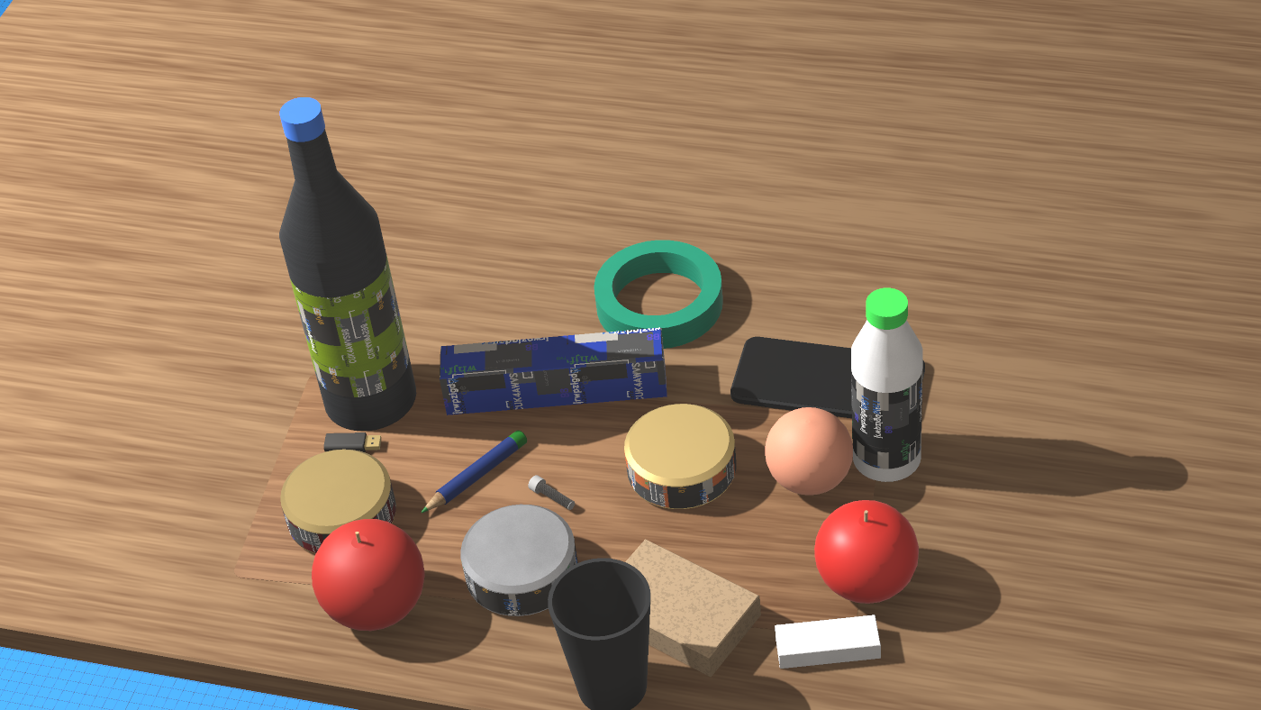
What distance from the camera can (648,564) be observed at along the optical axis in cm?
161.1

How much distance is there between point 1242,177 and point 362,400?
777 millimetres

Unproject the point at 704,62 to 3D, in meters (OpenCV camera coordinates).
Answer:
(0.070, -0.275, 2.059)

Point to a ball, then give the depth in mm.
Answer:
[809,450], 1630 mm

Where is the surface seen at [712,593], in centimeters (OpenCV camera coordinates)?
(6.0, 17.3, 158.7)

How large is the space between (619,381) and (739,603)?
0.245m

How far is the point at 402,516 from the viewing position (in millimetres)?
1695

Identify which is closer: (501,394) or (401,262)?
(501,394)

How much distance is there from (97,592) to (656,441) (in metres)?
0.441

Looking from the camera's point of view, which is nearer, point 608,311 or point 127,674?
point 608,311

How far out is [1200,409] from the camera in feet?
5.593

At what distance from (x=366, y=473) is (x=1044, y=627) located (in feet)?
1.715

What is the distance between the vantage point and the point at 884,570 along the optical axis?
5.100 feet

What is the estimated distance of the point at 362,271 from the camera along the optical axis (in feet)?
5.408

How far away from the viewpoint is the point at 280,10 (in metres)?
2.173

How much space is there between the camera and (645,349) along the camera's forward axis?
1739 millimetres

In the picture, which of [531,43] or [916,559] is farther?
[531,43]

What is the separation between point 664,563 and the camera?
161.0cm

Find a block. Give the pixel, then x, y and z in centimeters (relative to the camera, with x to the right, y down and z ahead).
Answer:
(828, 641), at (14.1, 20.4, 155.9)
